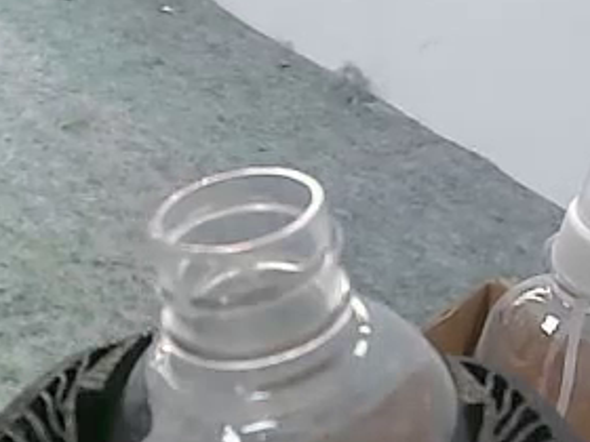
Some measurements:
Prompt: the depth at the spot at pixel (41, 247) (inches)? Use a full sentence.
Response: The z-distance from the camera to the spot at pixel (41, 247) is 15.6 inches.

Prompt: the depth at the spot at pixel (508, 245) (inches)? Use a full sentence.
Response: The z-distance from the camera to the spot at pixel (508, 245) is 19.4 inches.

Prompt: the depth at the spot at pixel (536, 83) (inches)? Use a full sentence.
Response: The z-distance from the camera to the spot at pixel (536, 83) is 21.5 inches.

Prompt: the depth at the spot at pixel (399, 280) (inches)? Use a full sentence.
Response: The z-distance from the camera to the spot at pixel (399, 280) is 17.2 inches.

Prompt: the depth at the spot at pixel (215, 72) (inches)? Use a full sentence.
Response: The z-distance from the camera to the spot at pixel (215, 72) is 23.9 inches.

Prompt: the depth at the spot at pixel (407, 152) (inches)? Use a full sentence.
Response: The z-distance from the camera to the spot at pixel (407, 152) is 22.3 inches.

